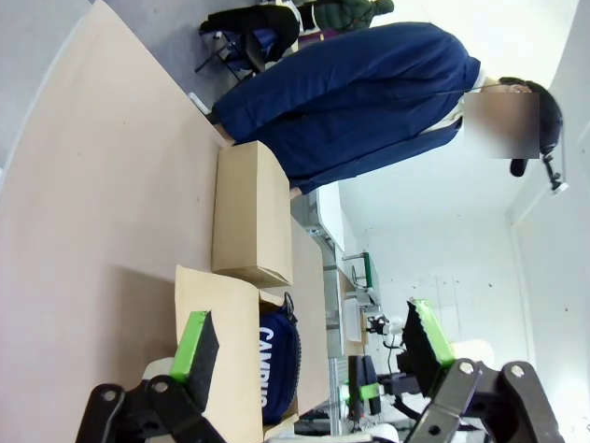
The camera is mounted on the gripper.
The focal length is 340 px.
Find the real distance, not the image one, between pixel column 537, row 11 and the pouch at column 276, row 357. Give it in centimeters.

305.2 centimeters.

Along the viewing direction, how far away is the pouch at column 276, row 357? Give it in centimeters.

59.1 centimeters.

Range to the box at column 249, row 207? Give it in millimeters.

564 millimeters.

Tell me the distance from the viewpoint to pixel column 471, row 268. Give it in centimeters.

355.8 centimeters.

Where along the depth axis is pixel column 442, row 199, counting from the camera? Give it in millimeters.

3667 millimeters.

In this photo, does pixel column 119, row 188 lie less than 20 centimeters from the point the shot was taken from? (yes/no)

No.

